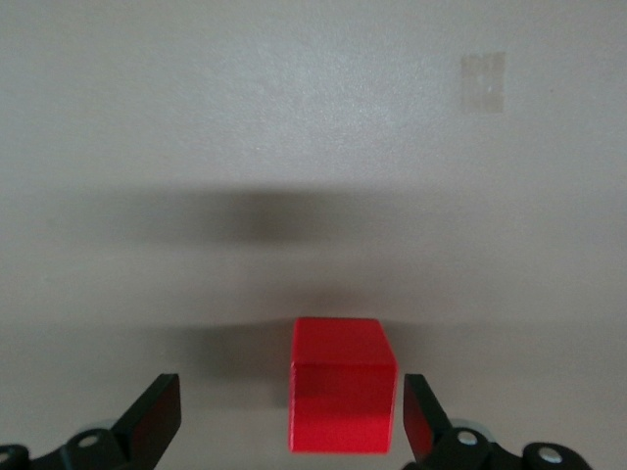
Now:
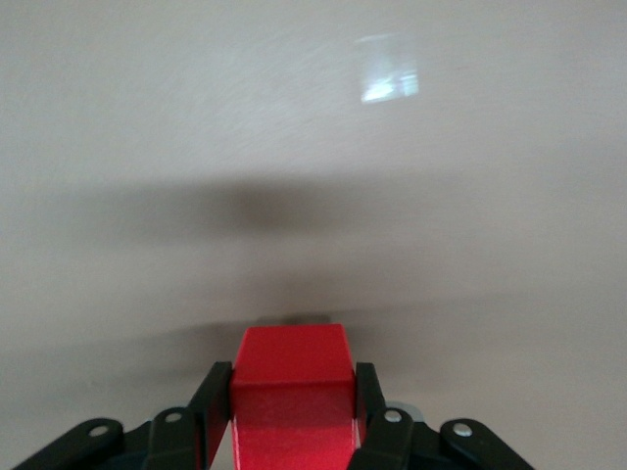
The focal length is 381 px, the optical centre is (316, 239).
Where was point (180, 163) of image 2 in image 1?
[281, 151]
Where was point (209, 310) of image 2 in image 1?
[285, 295]
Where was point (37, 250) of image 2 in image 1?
[136, 219]
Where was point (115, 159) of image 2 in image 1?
[221, 141]
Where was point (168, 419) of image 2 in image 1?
on the gripper
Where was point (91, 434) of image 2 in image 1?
on the gripper
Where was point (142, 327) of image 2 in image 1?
[220, 304]
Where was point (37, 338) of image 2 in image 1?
[122, 303]
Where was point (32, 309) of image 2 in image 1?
[122, 275]
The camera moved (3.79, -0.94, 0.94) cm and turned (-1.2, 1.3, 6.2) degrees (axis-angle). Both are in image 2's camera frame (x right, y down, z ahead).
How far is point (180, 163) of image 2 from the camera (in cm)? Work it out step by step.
Same point in image 1: (281, 151)
Lens distortion: small
Corrected for the turn = (281, 151) rotated by (1.2, -1.3, -6.2) degrees = (262, 147)
Parallax in x = 262 - 180 = 82 px
Pixels from centre = 262 - 316 = -54 px
Depth = (focal length × move right - pixels from centre × move ahead) / parallax = (381 × 3.79 - (-54) × 0.94) / 82 = (1443.99 - (-50.76)) / 82 = 1494.75 / 82 = 18.2 cm
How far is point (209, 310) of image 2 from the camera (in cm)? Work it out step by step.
Same point in image 1: (285, 295)
Lens distortion: small
Corrected for the turn = (285, 295) rotated by (1.2, -1.3, -6.2) degrees = (282, 290)
Parallax in x = 282 - 209 = 73 px
Pixels from centre = 282 - 316 = -34 px
Depth = (focal length × move right - pixels from centre × move ahead) / parallax = (381 × 3.79 - (-34) × 0.94) / 73 = (1443.99 - (-31.96)) / 73 = 1475.95 / 73 = 20.2 cm
